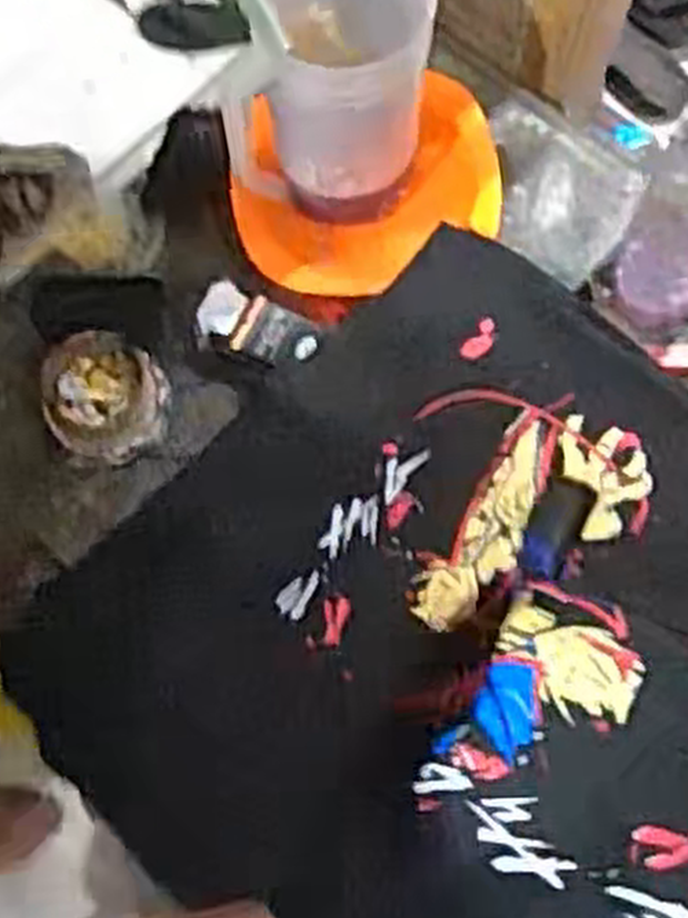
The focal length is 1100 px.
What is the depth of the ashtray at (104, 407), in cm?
88.0
